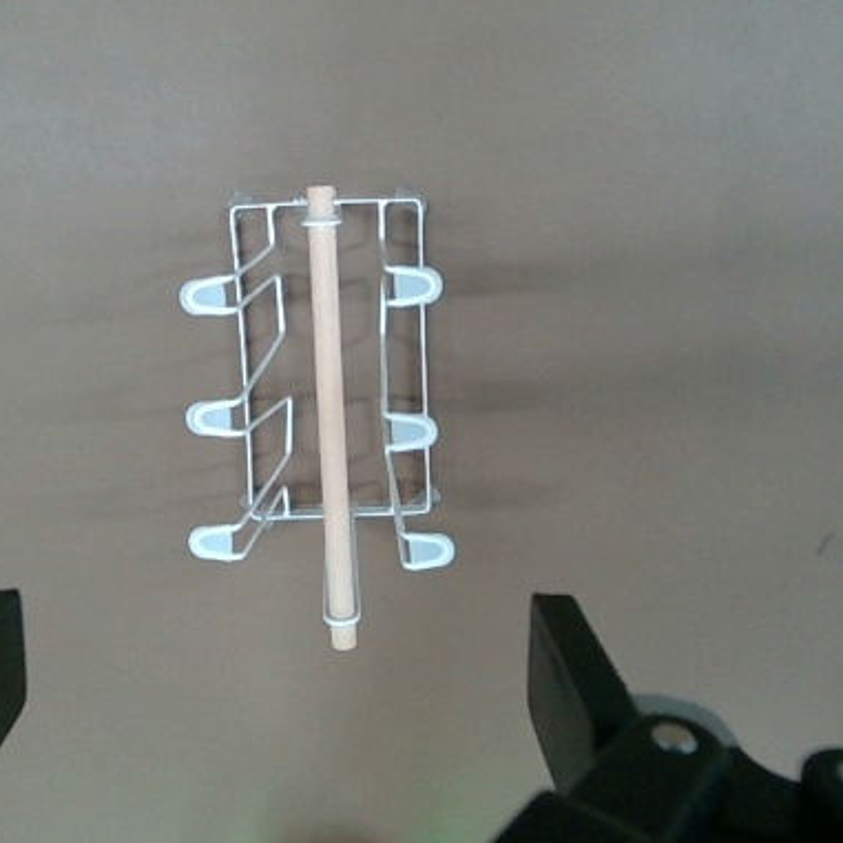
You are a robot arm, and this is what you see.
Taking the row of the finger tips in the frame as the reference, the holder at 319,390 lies above it.
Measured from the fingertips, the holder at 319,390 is 11.0 in away.
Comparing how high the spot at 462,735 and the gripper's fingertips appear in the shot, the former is lower.
